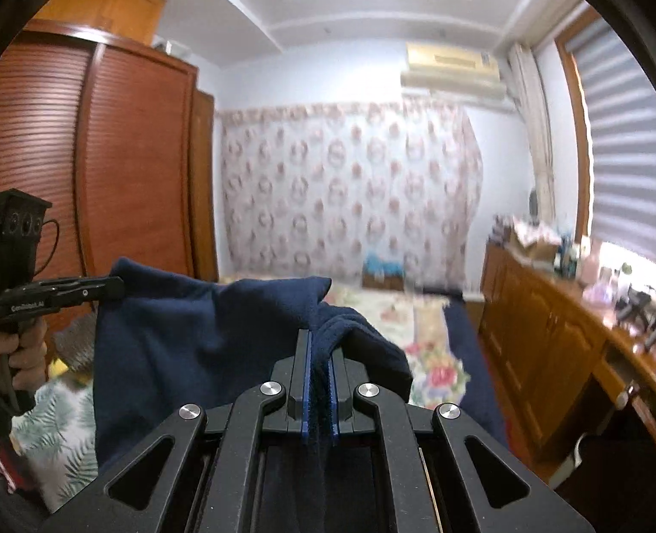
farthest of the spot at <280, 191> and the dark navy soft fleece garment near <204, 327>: The spot at <280, 191>.
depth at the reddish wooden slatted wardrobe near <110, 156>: 0.78 m.
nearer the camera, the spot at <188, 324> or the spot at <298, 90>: The spot at <188, 324>.
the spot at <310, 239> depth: 2.25 m.
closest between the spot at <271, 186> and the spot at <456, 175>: The spot at <456, 175>.
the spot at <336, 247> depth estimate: 2.23 m.
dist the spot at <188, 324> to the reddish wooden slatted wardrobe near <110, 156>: 1.18 m.
